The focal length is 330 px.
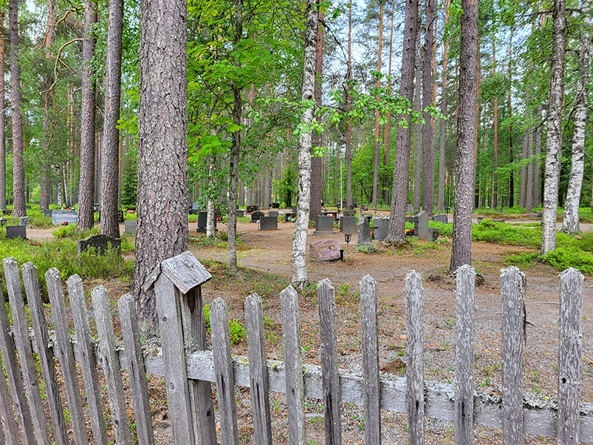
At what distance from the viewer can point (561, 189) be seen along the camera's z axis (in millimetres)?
32812

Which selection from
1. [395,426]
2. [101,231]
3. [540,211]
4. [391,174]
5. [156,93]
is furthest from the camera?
[391,174]

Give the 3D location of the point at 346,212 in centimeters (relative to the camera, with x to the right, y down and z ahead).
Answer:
(335, -67, 2219)

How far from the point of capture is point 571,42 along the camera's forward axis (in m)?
13.4

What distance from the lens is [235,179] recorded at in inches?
287

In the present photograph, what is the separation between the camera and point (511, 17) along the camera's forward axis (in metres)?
8.48

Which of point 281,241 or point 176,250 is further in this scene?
point 281,241

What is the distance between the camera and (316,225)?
644 inches

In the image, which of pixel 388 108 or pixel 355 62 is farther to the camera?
pixel 355 62

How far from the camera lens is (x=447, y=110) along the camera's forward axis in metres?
29.4

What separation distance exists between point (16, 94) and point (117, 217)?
1403cm

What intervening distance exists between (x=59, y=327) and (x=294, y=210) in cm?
2352

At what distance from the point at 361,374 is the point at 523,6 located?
11436 millimetres

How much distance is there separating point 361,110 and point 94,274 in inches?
215

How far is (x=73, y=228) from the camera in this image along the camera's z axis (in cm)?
1214

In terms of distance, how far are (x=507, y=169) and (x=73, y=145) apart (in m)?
36.9

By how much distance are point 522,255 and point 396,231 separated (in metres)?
4.13

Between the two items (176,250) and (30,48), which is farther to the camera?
(30,48)

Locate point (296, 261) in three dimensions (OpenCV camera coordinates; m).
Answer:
(0.01, 0.74, 6.29)

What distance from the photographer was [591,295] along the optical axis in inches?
233

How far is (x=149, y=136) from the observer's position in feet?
11.6

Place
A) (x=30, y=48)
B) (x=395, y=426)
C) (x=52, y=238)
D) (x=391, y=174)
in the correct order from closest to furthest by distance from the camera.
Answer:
(x=395, y=426) < (x=52, y=238) < (x=30, y=48) < (x=391, y=174)

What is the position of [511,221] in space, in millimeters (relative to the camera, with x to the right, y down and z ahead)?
(13734, -71, 21141)
